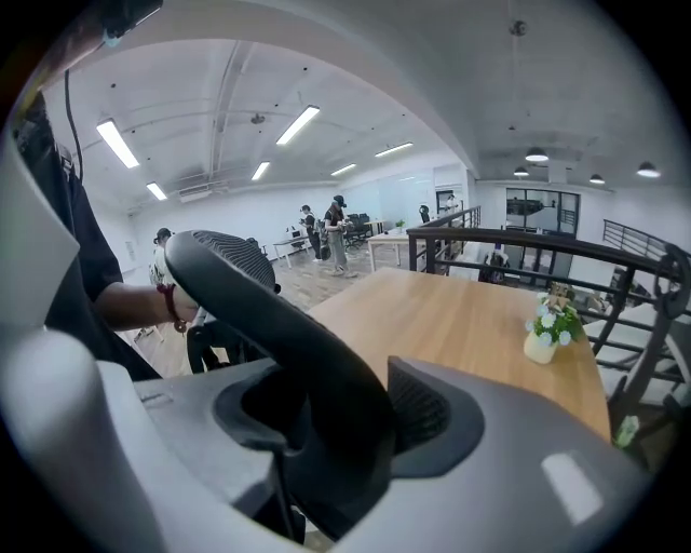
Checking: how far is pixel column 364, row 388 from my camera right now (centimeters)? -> 8 cm
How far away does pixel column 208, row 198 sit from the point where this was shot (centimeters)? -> 410 cm
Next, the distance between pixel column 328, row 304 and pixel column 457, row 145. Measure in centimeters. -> 325 cm
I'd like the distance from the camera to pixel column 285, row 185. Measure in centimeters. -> 530 cm
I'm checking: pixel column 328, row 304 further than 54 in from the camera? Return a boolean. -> false
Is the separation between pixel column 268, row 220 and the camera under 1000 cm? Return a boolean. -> true
